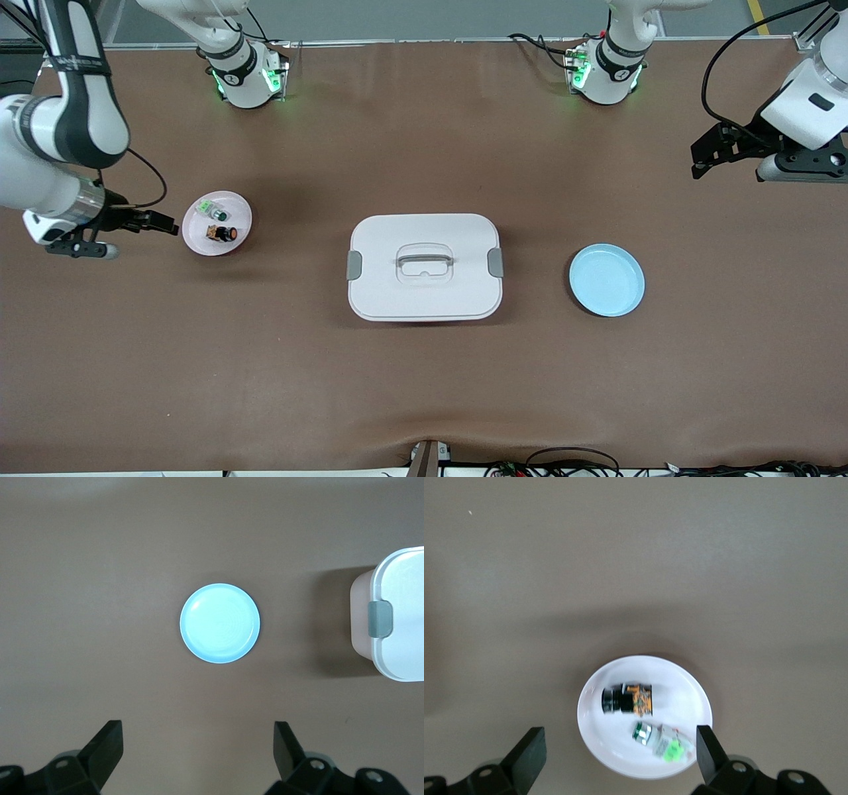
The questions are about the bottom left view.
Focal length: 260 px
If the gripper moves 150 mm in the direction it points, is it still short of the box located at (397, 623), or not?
Yes

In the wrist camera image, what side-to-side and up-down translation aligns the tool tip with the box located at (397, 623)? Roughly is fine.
333 mm right; 65 mm up

